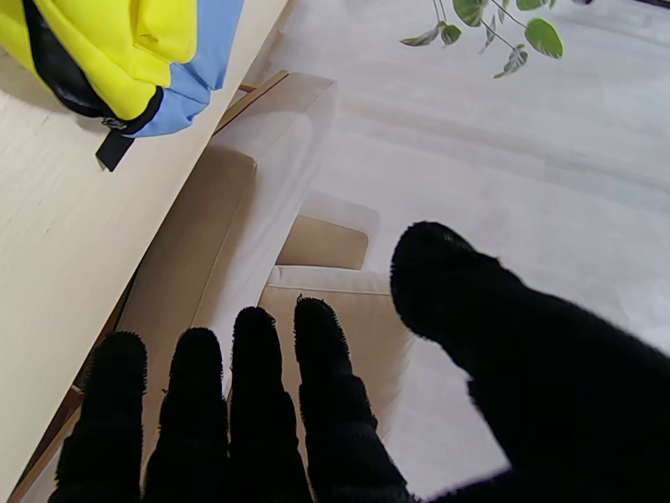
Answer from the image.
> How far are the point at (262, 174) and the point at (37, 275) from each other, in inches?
About 15.3 in.
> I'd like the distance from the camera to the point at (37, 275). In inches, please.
About 11.1 in.
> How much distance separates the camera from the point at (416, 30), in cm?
About 81.5 cm.
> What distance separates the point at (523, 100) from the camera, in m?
About 0.746 m.
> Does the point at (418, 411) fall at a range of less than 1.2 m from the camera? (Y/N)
Y.
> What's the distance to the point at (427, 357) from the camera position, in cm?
About 51.4 cm.
